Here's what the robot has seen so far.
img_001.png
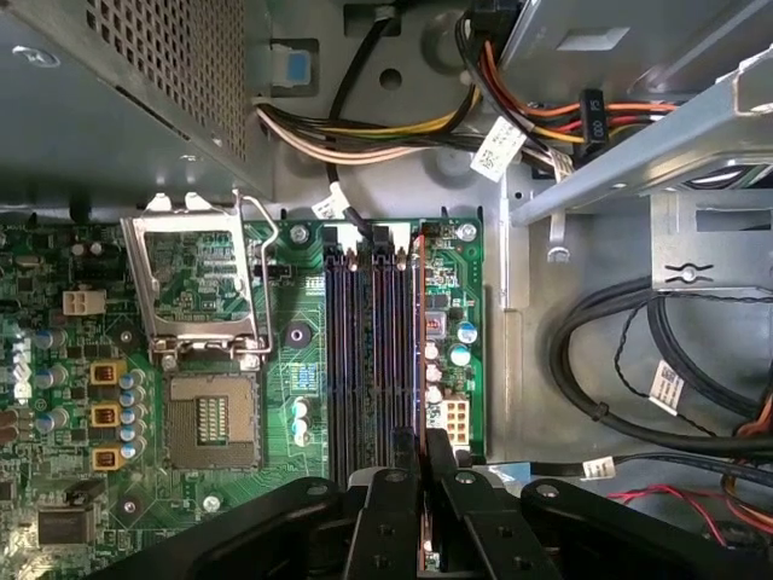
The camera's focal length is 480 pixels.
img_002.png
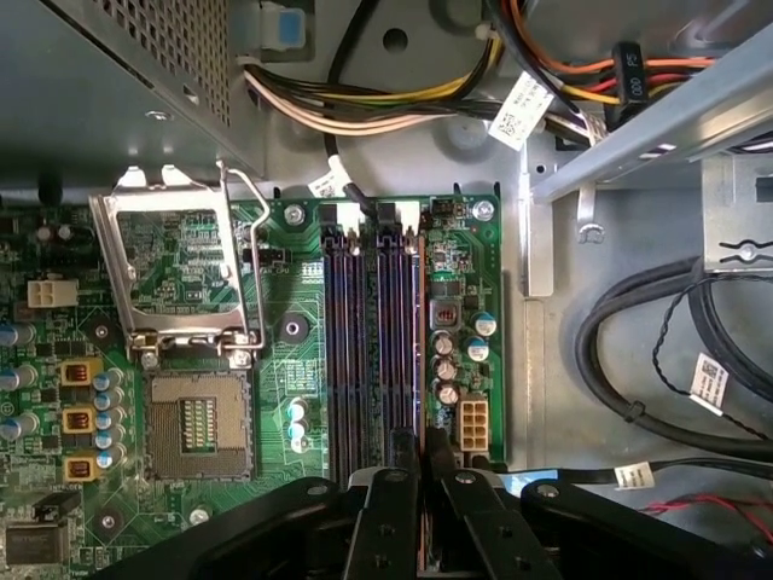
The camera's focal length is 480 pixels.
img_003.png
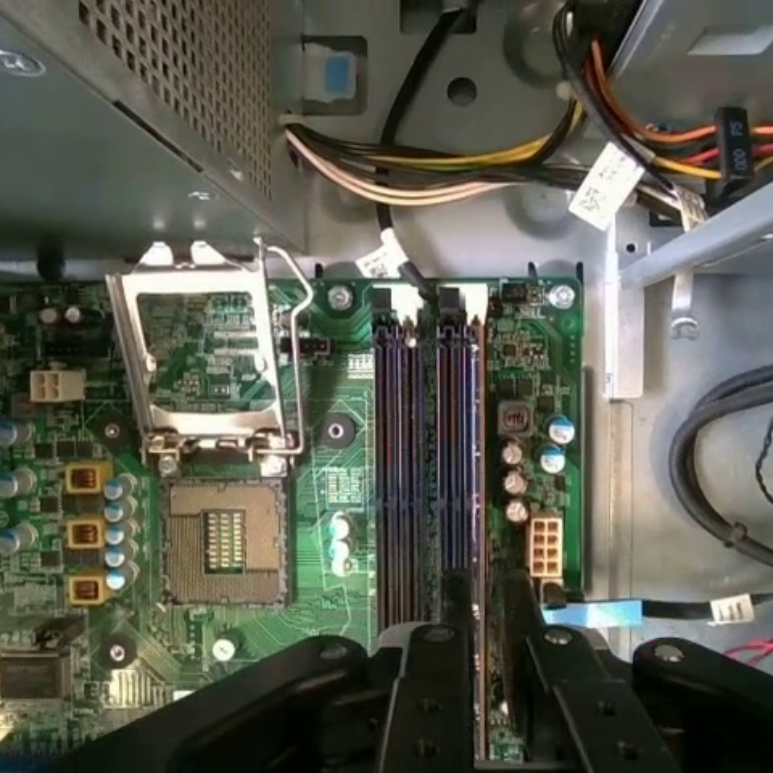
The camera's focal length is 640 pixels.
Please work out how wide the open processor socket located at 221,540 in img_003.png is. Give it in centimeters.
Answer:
4.0
